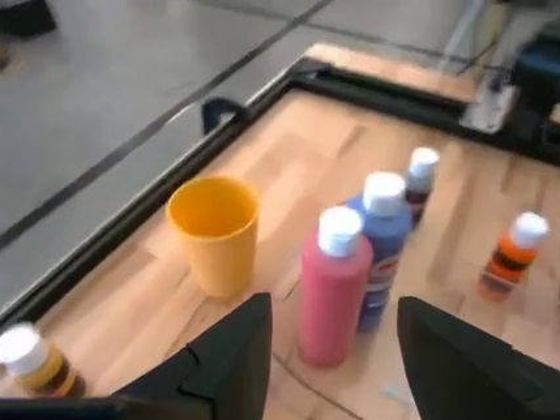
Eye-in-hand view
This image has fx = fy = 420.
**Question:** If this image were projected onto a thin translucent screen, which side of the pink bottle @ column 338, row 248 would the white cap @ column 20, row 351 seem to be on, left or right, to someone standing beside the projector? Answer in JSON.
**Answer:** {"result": "left"}

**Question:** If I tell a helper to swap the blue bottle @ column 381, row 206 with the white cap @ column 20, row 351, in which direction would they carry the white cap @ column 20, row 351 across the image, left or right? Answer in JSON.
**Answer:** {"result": "right"}

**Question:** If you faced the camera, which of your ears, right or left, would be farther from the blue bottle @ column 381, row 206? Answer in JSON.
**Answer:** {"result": "right"}

